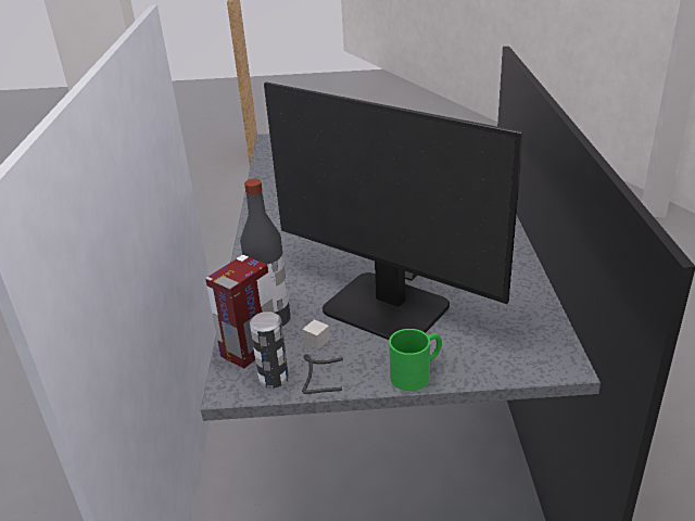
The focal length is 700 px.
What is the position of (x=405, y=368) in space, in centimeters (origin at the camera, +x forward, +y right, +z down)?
(117.9, 9.8, 18.3)

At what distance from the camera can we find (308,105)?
1274mm

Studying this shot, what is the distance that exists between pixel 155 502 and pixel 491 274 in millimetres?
1046

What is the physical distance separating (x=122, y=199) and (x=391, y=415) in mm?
1205

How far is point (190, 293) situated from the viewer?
222.9 cm

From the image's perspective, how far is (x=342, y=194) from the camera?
52.32 inches

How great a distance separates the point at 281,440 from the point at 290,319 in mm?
1019

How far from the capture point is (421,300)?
1.41 meters

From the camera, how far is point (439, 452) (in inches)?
87.11

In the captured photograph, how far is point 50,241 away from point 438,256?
674 mm

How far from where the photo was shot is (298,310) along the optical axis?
1422 millimetres

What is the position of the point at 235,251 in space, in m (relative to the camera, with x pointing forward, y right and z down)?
(1.635, -0.262, -0.021)

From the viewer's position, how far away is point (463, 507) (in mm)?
2030

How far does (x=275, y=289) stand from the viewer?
133.0cm

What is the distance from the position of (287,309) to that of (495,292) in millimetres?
413

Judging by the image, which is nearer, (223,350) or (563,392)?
(563,392)

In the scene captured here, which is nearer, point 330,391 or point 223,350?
point 330,391

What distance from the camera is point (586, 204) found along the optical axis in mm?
1473

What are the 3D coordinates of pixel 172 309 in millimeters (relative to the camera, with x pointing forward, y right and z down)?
(1988, -495, 140)

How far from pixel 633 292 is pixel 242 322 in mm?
708
